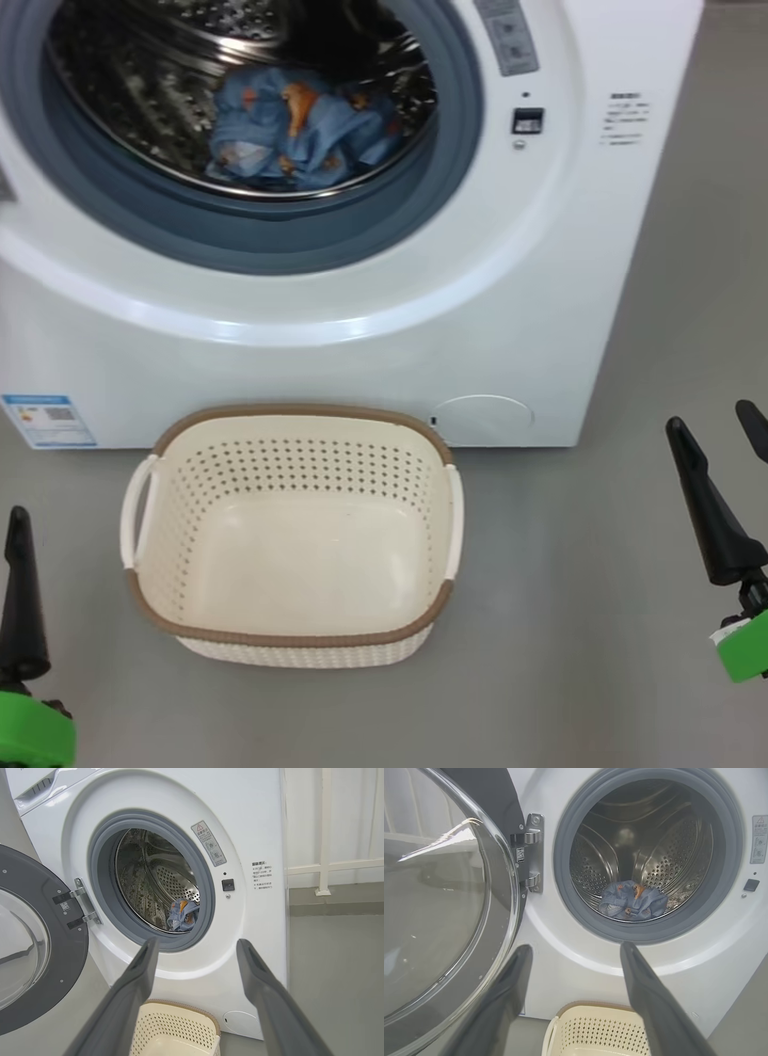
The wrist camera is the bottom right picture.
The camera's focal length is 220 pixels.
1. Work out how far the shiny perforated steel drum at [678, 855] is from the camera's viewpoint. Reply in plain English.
The scene depth at the shiny perforated steel drum at [678, 855] is 67.6cm.
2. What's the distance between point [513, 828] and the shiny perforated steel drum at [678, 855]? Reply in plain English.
The Euclidean distance from point [513, 828] to the shiny perforated steel drum at [678, 855] measures 55.3cm.
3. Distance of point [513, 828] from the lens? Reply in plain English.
The camera sees point [513, 828] at a depth of 30.3cm.
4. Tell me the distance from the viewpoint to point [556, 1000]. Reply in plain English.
In camera coordinates, point [556, 1000] has a depth of 53.5cm.
